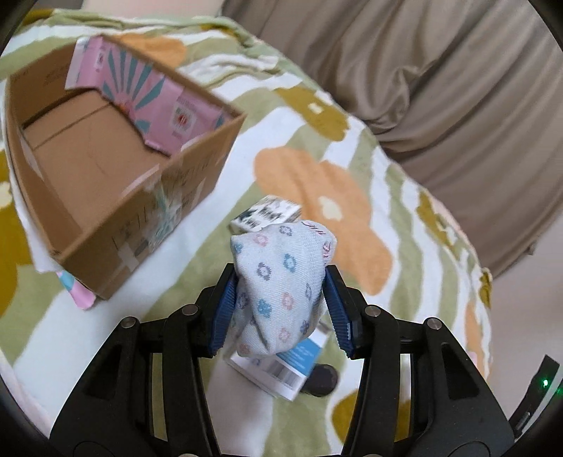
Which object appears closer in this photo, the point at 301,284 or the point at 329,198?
the point at 301,284

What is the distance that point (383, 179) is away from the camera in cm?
55.6

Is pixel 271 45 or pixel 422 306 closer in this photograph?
pixel 422 306

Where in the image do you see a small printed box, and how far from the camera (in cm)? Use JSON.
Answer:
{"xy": [263, 213], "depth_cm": 21.9}

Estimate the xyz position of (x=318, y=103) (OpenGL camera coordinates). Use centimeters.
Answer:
(11.7, 35.7, -61.3)

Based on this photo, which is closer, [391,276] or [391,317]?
[391,317]

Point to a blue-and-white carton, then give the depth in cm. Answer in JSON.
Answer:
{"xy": [285, 366], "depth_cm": 14.7}

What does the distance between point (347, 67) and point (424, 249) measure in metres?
0.72

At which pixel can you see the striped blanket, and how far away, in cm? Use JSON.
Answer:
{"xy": [210, 246], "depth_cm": 20.1}

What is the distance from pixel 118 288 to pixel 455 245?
94.9cm

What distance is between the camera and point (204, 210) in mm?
217

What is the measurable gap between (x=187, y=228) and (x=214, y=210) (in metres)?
0.04

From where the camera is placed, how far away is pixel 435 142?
0.72 meters

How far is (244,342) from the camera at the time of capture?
0.09 metres

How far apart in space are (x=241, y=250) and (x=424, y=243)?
1.488 feet

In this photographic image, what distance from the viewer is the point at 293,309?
93 mm

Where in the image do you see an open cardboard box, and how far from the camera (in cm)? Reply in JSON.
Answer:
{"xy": [115, 169], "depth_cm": 18.3}

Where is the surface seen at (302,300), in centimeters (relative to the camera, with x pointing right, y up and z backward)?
(1.0, -4.0, -9.7)

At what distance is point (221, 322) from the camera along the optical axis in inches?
2.99

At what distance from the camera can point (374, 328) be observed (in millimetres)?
64

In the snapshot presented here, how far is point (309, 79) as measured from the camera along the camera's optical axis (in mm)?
699
